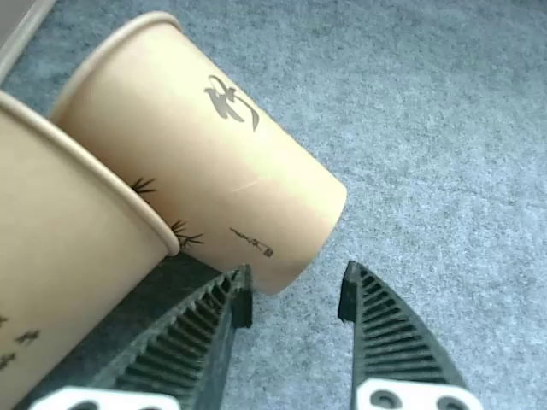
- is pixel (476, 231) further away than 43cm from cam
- no
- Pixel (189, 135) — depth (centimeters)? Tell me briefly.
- Approximately 11.7cm.
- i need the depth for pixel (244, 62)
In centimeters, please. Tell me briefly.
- Looks like 21.7cm.
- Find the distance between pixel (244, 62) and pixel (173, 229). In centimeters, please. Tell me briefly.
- Estimated: 12.7cm.
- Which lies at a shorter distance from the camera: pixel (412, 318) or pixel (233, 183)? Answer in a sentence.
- Pixel (412, 318) sits closer.
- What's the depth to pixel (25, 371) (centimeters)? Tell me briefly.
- Depth: 10.0cm.
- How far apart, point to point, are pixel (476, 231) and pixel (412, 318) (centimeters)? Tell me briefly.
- Roughly 14.7cm in a straight line.
